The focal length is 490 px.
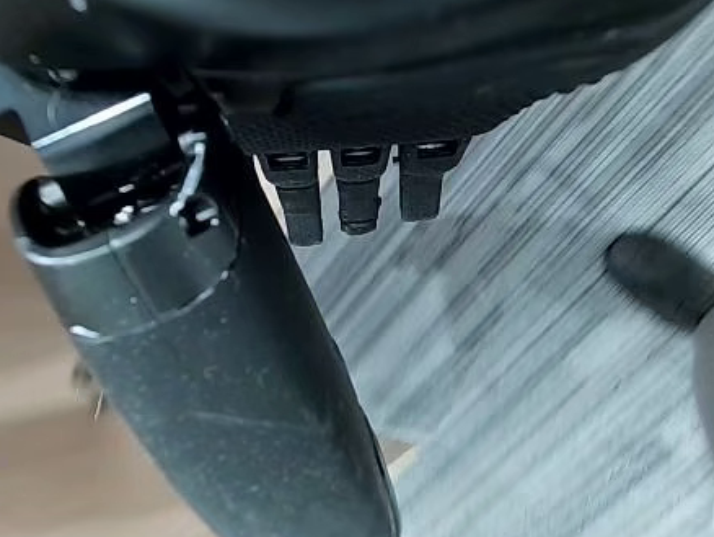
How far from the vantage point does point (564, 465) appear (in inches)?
22.89

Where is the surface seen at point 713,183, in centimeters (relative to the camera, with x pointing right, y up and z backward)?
(35.9, 8.6, -55.3)

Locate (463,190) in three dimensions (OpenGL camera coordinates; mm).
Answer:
(129, 97, -631)

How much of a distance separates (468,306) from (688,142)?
27.9 centimetres

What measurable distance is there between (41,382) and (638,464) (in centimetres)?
65.8

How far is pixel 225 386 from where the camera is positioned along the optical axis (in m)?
0.071

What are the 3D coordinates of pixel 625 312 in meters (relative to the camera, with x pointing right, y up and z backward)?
(0.284, -0.047, -0.570)

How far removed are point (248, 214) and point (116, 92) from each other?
0.078ft

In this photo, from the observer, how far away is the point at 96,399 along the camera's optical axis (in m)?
0.568

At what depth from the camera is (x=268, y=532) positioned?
90 millimetres

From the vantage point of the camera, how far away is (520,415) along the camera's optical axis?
59.9 cm

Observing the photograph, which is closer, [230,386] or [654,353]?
[230,386]

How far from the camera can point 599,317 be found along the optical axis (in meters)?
0.578

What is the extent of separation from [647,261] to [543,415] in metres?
0.200

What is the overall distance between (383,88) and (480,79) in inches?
0.47

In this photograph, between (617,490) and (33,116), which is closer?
(33,116)

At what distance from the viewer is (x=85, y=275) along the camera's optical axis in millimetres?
58

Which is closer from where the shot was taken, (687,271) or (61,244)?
(61,244)

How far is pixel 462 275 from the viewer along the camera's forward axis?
627 mm

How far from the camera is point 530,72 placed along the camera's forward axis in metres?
0.065

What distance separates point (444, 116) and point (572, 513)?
624 millimetres
